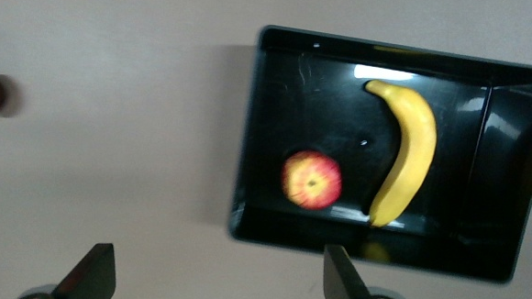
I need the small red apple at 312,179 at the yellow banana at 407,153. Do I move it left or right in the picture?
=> right
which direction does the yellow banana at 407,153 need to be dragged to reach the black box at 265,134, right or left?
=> left
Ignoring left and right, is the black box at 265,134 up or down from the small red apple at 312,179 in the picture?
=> up
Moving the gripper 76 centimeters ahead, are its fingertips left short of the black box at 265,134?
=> nope
